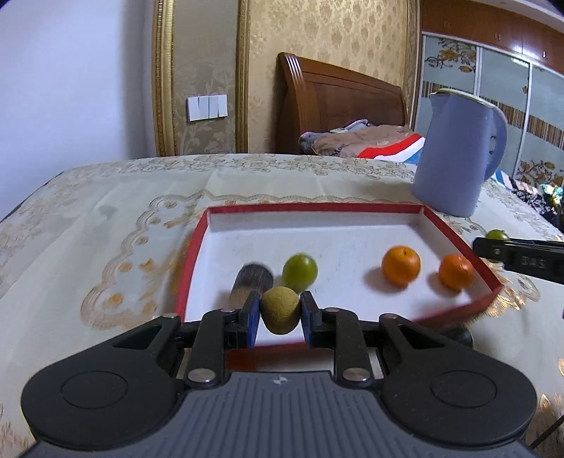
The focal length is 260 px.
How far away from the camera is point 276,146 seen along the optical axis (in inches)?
50.79

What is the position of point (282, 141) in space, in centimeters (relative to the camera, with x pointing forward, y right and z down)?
(124.8, 1.3, -46.1)

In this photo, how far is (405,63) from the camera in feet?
7.11

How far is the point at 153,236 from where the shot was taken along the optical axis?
12.47 inches

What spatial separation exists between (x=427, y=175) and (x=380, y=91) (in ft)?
5.85

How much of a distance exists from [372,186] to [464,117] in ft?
0.77

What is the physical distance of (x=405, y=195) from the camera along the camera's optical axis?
477mm

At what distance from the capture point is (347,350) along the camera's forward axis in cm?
7.3

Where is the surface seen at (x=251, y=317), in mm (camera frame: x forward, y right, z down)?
(107, -12, 35)

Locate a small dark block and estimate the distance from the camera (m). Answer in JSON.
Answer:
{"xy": [252, 282], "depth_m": 0.211}

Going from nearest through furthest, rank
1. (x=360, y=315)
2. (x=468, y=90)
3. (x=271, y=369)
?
(x=271, y=369), (x=360, y=315), (x=468, y=90)

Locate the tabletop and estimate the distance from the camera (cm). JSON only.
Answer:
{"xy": [106, 211], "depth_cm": 36.6}

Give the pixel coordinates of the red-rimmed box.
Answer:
(455,231)

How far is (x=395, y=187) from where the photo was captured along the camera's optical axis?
50.6 cm

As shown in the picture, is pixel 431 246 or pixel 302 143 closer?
pixel 431 246

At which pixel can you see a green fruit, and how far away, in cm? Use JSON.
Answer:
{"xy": [300, 272], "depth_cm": 23.8}

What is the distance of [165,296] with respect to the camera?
0.747 feet

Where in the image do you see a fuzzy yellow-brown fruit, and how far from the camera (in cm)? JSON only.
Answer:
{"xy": [281, 310], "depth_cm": 13.2}

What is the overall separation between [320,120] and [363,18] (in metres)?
1.10

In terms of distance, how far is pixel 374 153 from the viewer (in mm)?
1085

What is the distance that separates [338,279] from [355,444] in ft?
0.76

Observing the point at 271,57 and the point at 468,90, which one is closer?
the point at 271,57
